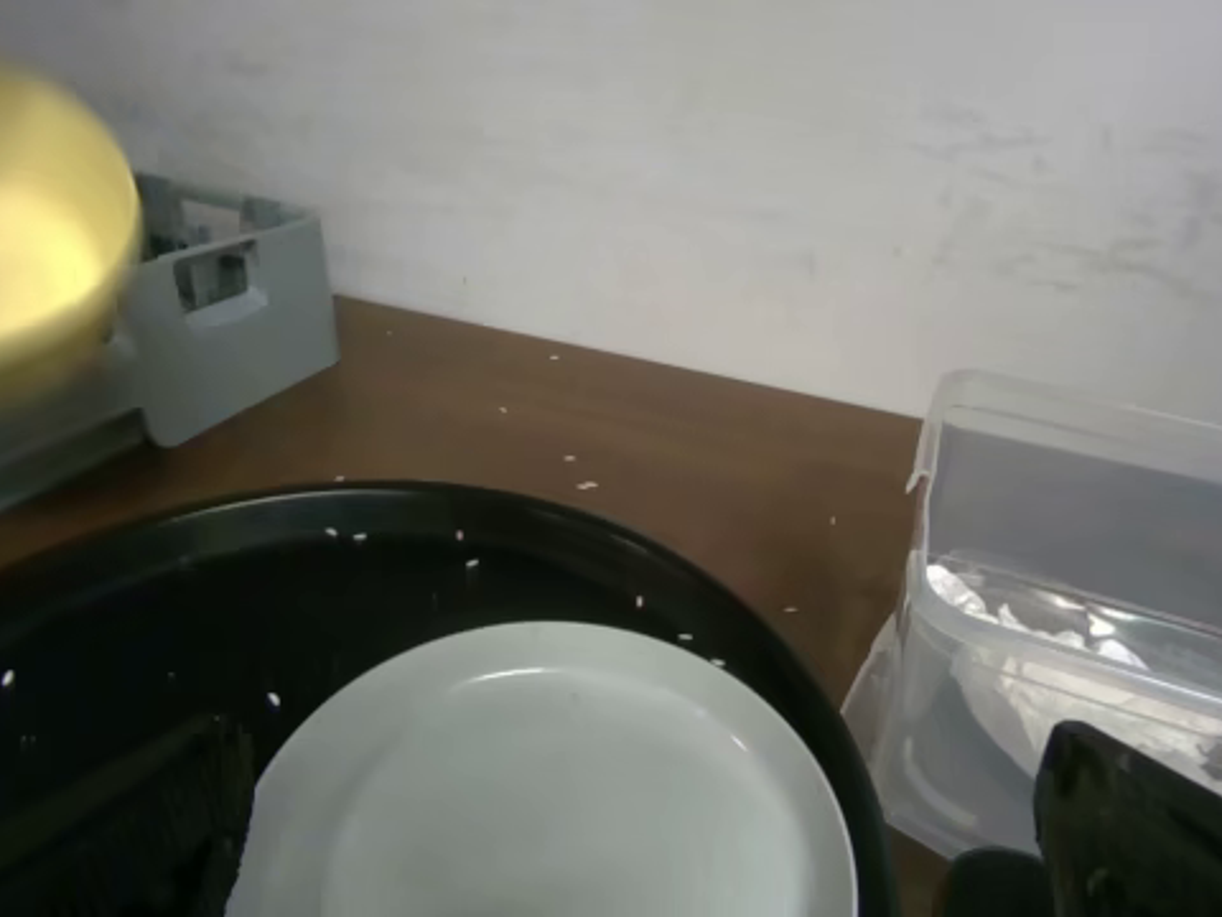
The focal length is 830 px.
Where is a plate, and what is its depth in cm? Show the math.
Location: (548, 773)
Edges: (268, 769), (821, 769)
Size in pixels = 821 - 268 = 553 px
True size: about 18.1 cm
Depth = focal length * true size / size in pixels = 830 * 18.1 / 553 = 27.2 cm
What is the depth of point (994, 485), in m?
0.389
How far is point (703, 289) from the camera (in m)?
0.615
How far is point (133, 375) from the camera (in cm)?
43.3
